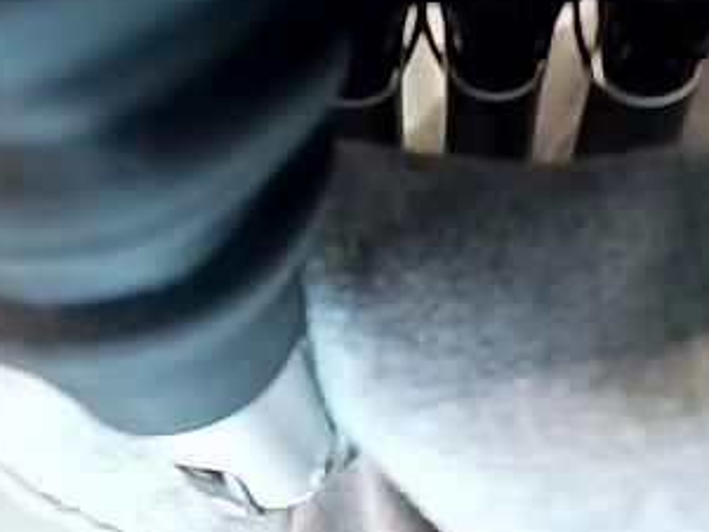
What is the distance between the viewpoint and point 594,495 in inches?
4.00

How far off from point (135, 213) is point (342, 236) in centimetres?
4.4

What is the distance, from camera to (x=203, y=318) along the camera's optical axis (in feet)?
0.23

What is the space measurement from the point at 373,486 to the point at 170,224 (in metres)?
0.07

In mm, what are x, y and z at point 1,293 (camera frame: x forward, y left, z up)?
(65, 31, -2)

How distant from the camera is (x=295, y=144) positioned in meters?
0.07

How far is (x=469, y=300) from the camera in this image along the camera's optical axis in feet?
0.33

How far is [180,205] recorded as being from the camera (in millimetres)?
62

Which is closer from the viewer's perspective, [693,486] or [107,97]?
[107,97]

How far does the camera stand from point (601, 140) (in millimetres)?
130

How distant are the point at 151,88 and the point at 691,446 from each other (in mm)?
80

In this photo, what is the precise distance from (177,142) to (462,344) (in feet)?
0.18

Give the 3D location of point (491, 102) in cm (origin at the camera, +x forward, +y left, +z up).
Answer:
(12.5, -2.2, 2.5)

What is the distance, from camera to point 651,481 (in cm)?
9.9

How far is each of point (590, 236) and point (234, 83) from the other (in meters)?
0.06

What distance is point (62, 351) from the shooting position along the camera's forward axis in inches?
2.73

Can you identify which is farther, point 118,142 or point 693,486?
point 693,486

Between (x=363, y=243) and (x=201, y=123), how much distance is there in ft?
0.14

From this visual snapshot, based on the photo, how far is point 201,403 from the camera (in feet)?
0.29

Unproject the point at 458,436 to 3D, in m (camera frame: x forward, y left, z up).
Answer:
(0.103, -0.015, -0.024)
